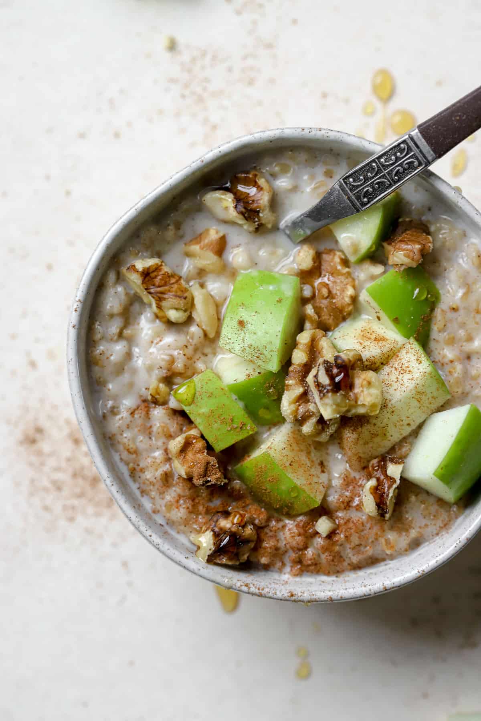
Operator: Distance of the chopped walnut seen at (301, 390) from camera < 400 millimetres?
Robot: yep
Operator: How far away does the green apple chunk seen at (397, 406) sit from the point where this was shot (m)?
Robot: 0.256 metres
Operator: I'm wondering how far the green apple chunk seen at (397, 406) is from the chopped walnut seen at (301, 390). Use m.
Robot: 0.025 metres
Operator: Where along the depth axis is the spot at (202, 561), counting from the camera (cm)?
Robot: 26.5 centimetres
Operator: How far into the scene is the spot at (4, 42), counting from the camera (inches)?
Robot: 12.3 inches
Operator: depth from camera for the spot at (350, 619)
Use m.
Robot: 0.311 metres
